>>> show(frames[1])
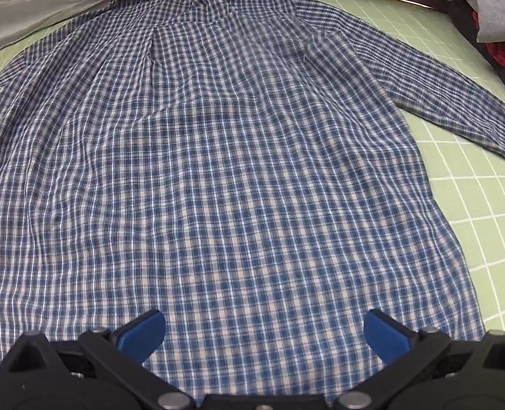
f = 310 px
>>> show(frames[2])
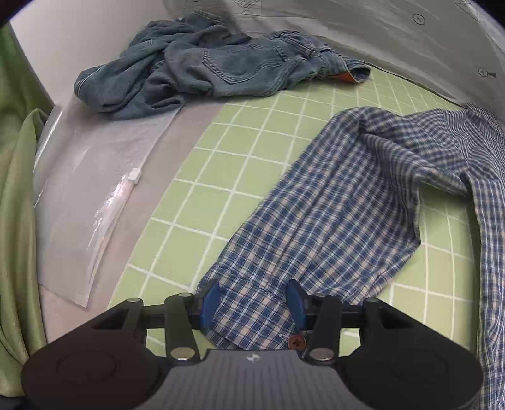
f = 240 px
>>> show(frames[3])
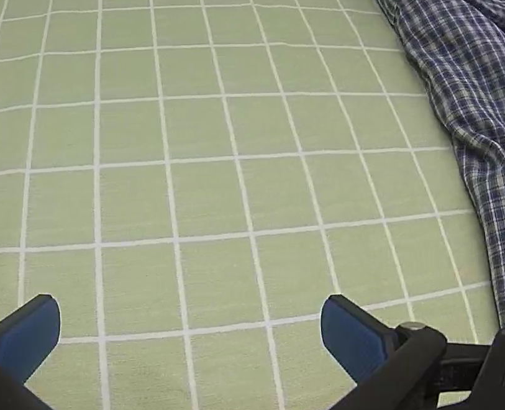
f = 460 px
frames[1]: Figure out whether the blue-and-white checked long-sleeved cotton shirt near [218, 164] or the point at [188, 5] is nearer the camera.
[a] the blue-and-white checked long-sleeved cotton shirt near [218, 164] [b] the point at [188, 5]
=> a
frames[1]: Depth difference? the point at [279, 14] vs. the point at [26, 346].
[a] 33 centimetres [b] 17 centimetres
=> a
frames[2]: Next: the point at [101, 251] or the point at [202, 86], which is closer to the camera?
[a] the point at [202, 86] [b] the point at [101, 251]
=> b
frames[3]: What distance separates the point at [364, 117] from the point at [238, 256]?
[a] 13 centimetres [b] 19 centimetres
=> a
